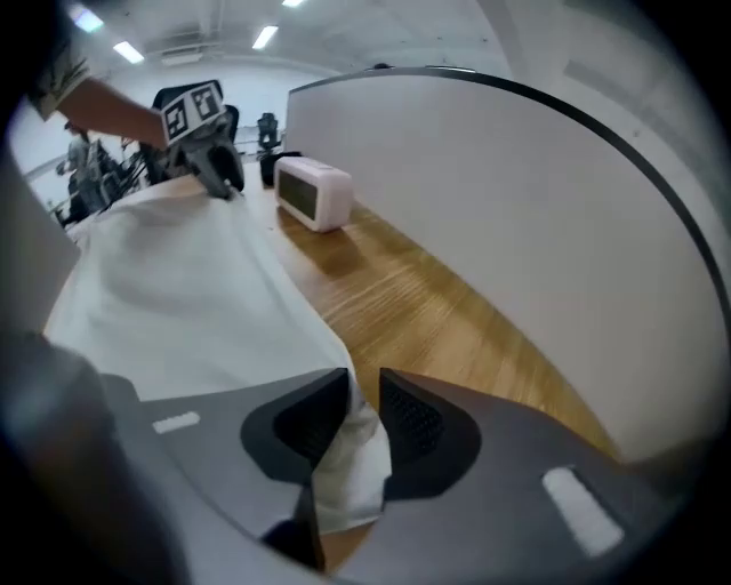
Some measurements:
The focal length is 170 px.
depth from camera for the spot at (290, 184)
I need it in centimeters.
21.4 centimeters.
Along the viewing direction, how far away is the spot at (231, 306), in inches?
4.8 inches.
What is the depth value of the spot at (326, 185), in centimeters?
17.6 centimeters.
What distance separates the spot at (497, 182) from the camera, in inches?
5.9 inches.
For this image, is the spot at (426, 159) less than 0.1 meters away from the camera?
No.
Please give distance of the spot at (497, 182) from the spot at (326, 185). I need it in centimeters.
19.6 centimeters.
